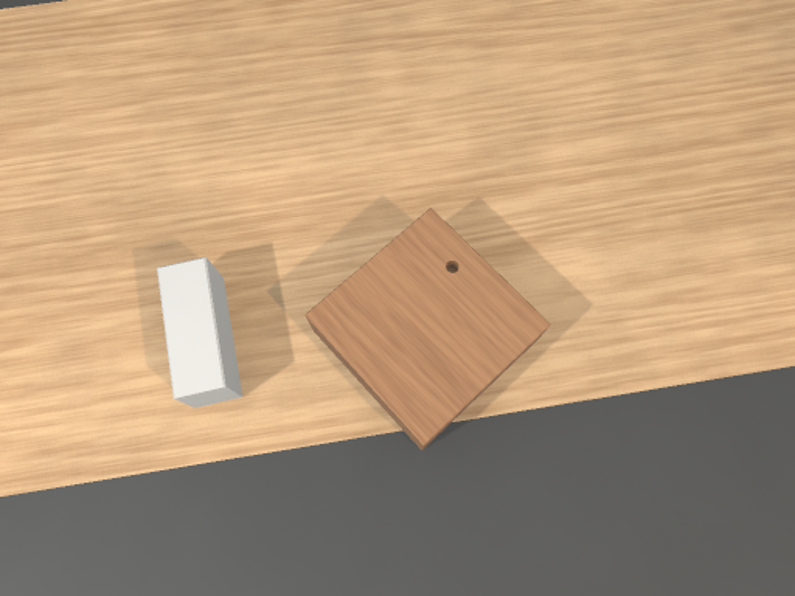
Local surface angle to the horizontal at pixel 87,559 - 0 degrees
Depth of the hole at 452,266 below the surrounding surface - 0.8 cm
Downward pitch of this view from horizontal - 73 degrees
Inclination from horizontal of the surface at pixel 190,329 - 0 degrees
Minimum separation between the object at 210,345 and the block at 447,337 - 3.6 cm
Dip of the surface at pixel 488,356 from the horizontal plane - 0 degrees
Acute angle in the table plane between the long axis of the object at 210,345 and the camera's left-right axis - 77 degrees
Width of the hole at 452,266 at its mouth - 0.6 cm
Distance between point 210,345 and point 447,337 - 9.5 cm
